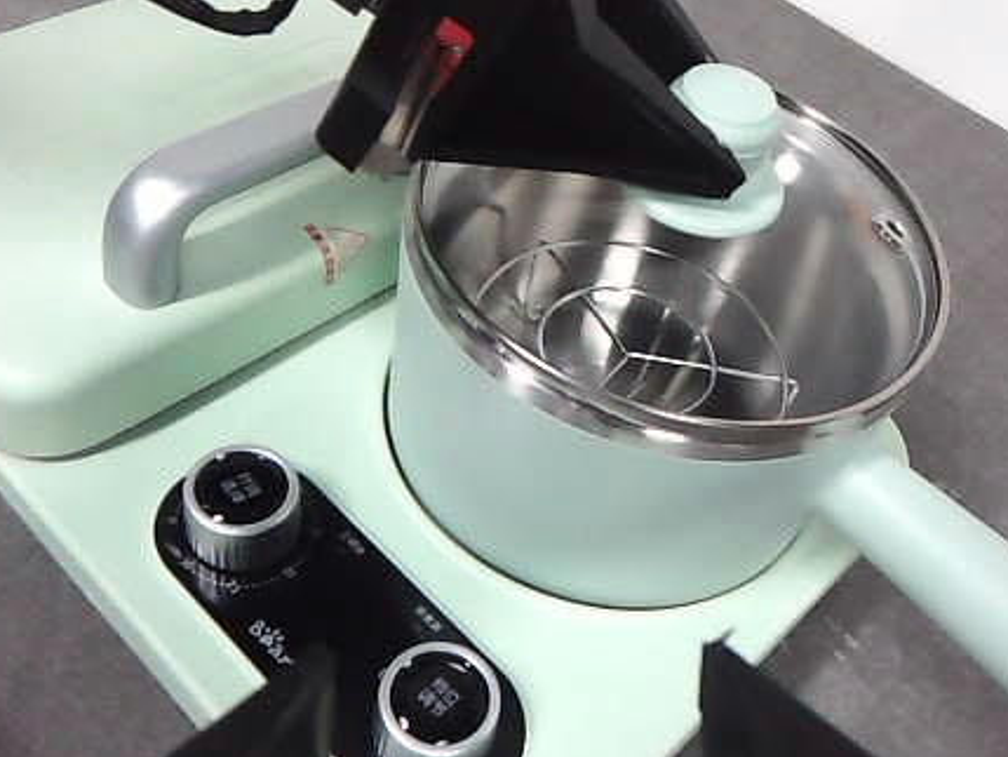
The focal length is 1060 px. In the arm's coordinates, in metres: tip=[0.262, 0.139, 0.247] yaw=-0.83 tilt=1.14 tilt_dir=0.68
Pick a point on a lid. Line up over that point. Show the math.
Lid: pixel (851, 243)
Going straight down, the gripper lands: below the image
Error right in the image ≈ 0.114 m
Error up in the image ≈ 0.206 m
Image right, in the arm's axes = (cos(yaw), sin(yaw)) = (cos(-0.83), sin(-0.83)) = (0.675, -0.738)
Image up, in the arm's axes = (-sin(yaw), cos(yaw)) = (0.738, 0.675)
Move = error right × image right + error up × image up = 0.114 × (0.675, -0.738) + 0.206 × (0.738, 0.675) = (0.229, 0.055) m
Goal = tip + move = (0.262, 0.139) + (0.229, 0.055) = (0.491, 0.194) m
Length of the move = √(0.229² + 0.055²) = 0.236 m
Lined up before the move (within 0.02 m)? 0.236 ≥ 0.02, so no
